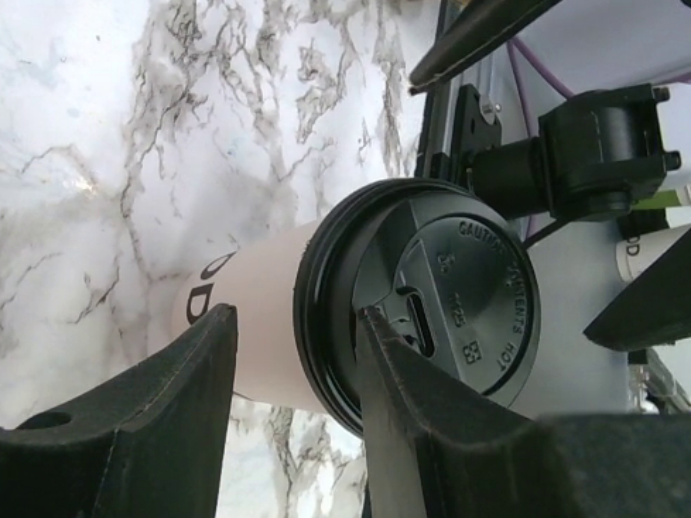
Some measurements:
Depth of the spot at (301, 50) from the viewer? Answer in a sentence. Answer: The spot at (301, 50) lies at roughly 340 mm from the camera.
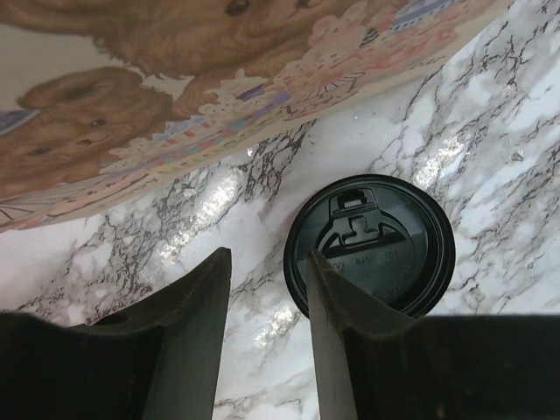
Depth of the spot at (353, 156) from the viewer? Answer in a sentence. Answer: The spot at (353, 156) lies at roughly 200 mm from the camera.
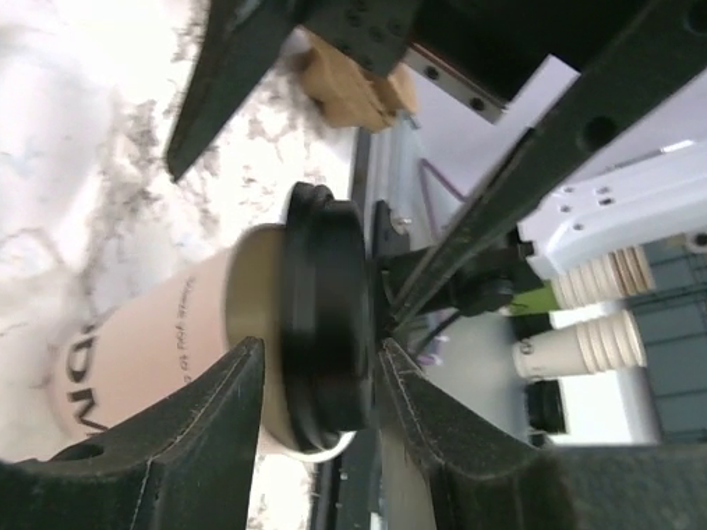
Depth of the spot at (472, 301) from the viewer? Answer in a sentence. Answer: The spot at (472, 301) lies at roughly 466 mm from the camera.
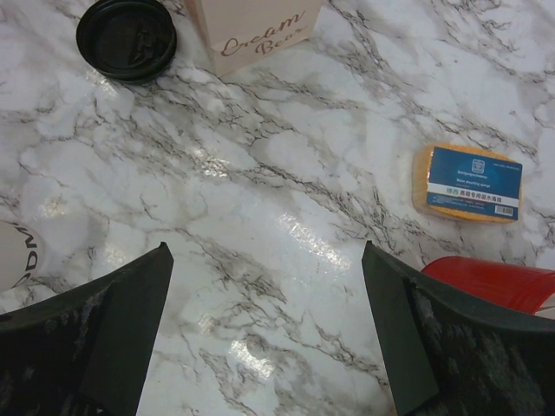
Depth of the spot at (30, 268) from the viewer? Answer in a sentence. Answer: The spot at (30, 268) lies at roughly 313 mm from the camera.
